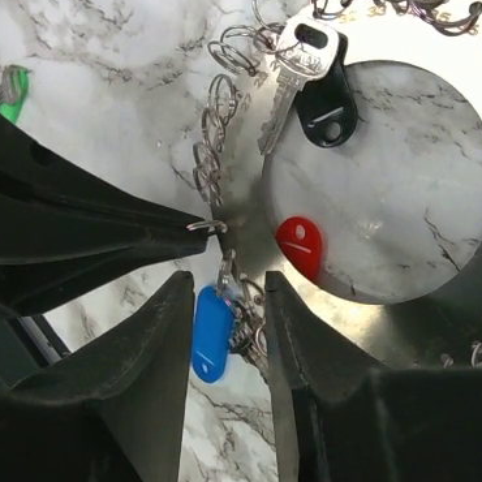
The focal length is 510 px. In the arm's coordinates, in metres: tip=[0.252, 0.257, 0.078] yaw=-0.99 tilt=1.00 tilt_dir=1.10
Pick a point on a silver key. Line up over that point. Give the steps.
Silver key: pixel (306, 63)
Going straight down, the gripper lands at: (334, 257)
Gap right in the image ≈ -0.006 m
Gap up in the image ≈ 0.075 m
Image right, in the arm's axes = (cos(yaw), sin(yaw)) = (cos(-0.99), sin(-0.99)) = (0.549, -0.836)
Image up, in the arm's axes = (-sin(yaw), cos(yaw)) = (0.836, 0.549)
Move = gap right × image right + gap up × image up = -0.006 × (0.549, -0.836) + 0.075 × (0.836, 0.549) = (0.059, 0.046) m
Goal = tip + move = (0.252, 0.257) + (0.059, 0.046) = (0.311, 0.303) m
Length of the move = √(0.059² + 0.046²) = 0.075 m
Lined up to begin with (within 0.02 m)? 0.075 ≥ 0.02, so no
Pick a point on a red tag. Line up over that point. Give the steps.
Red tag: pixel (298, 235)
Going straight down, the gripper lands at: (334, 257)
Gap right in the image ≈ -0.014 m
Gap up in the image ≈ 0.008 m
Image right, in the arm's axes = (cos(yaw), sin(yaw)) = (cos(-0.99), sin(-0.99)) = (0.549, -0.836)
Image up, in the arm's axes = (-sin(yaw), cos(yaw)) = (0.836, 0.549)
Move = gap right × image right + gap up × image up = -0.014 × (0.549, -0.836) + 0.008 × (0.836, 0.549) = (-0.001, 0.016) m
Goal = tip + move = (0.252, 0.257) + (-0.001, 0.016) = (0.251, 0.273) m
Length of the move = √((-0.001)² + 0.016²) = 0.016 m
Lined up to begin with (within 0.02 m)? 0.016 < 0.02, so yes
